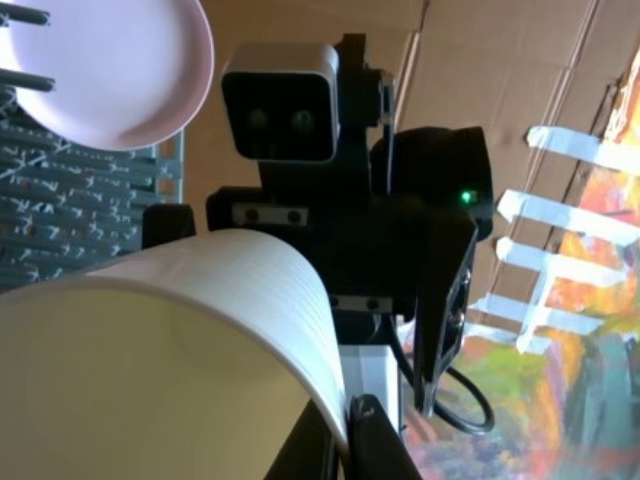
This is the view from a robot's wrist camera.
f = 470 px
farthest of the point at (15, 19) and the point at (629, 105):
The point at (629, 105).
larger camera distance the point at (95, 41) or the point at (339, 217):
The point at (95, 41).
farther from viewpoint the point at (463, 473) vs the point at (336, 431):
The point at (463, 473).
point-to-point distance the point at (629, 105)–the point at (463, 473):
97.8 cm.
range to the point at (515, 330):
105.5 cm.
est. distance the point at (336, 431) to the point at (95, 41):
45.5 cm.
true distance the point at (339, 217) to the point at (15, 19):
32.6 cm.
